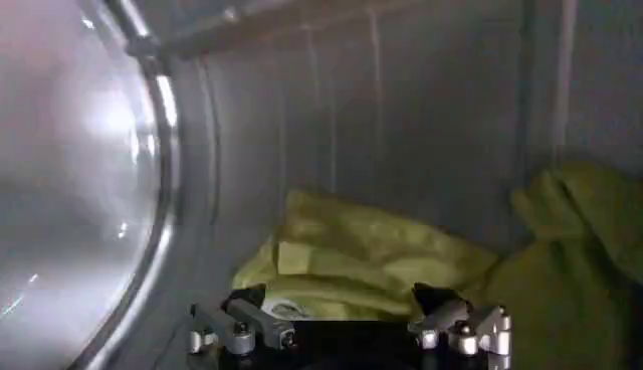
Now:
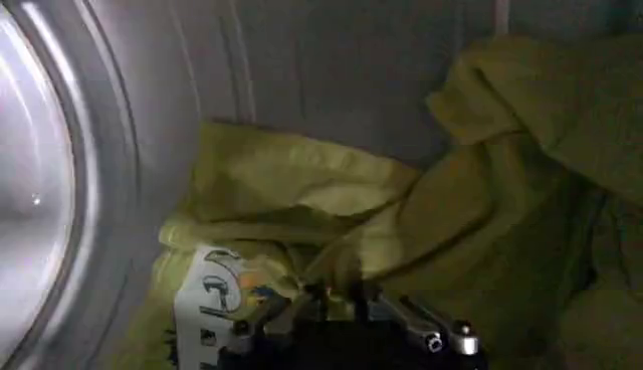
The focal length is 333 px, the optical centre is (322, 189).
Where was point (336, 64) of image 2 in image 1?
[419, 163]
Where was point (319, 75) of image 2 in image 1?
[405, 169]
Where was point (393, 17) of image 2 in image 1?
[470, 136]
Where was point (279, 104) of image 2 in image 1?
[367, 185]
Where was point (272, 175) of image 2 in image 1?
[356, 242]
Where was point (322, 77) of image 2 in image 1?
[406, 171]
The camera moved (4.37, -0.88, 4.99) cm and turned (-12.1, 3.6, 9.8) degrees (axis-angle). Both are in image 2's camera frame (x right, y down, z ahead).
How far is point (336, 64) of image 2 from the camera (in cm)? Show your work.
In image 1: (419, 163)
Lens distortion: small
With the camera's turn undone = (419, 163) rotated by (12.1, -3.6, -9.8) degrees = (388, 76)
Parallax in x = 388 - 336 = 52 px
Pixels from centre = 388 - 322 = 66 px
Depth = (focal length * move right - pixels from centre * move ahead) / parallax = (333 * 4.37 - 66 * 4.99) / 52 = (1455.21 - 329.34) / 52 = 1125.87 / 52 = 21.7 cm
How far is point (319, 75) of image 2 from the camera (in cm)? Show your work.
In image 1: (405, 169)
Lens distortion: small
With the camera's turn undone = (405, 169) rotated by (12.1, -3.6, -9.8) degrees = (375, 85)
Parallax in x = 375 - 319 = 56 px
Pixels from centre = 375 - 322 = 53 px
Depth = (focal length * move right - pixels from centre * move ahead) / parallax = (333 * 4.37 - 53 * 4.99) / 56 = (1455.21 - 264.47) / 56 = 1190.74 / 56 = 21.3 cm
